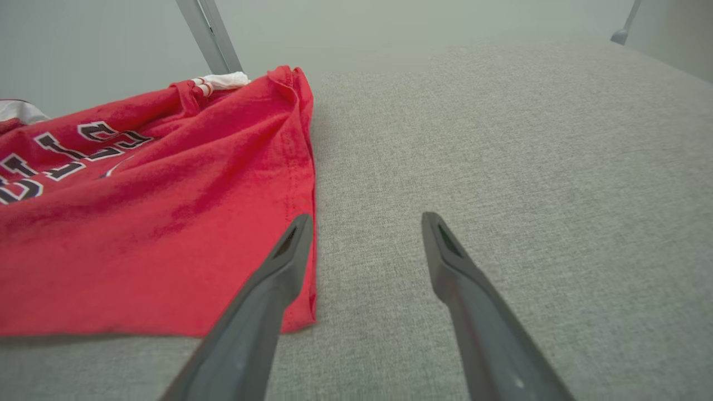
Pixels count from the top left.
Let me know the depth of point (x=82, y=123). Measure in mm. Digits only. 217
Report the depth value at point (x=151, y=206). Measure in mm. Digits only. 169
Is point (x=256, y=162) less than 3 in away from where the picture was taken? No.
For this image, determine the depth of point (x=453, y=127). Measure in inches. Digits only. 8.3
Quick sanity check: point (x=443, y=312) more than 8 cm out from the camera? Yes.
